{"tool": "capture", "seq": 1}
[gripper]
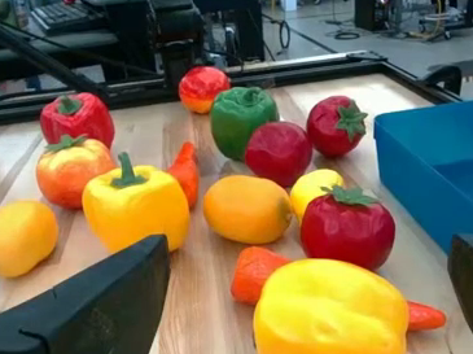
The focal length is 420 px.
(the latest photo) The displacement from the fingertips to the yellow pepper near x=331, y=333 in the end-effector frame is two centimetres right, eight centimetres down and seven centimetres forward.
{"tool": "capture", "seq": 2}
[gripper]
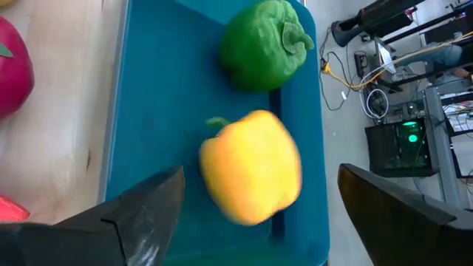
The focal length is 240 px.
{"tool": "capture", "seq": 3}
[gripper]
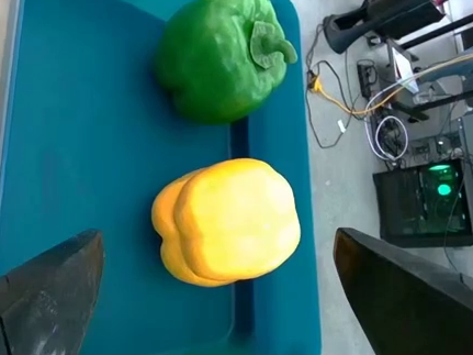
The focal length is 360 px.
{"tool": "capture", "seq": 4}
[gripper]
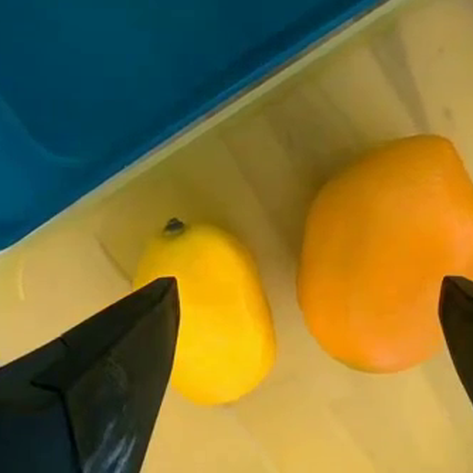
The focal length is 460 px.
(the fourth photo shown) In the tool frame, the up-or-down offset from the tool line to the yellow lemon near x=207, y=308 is two centimetres down.
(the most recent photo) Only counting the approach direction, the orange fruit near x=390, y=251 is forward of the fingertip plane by two centimetres.
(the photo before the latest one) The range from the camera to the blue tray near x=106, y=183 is twenty-two centimetres.
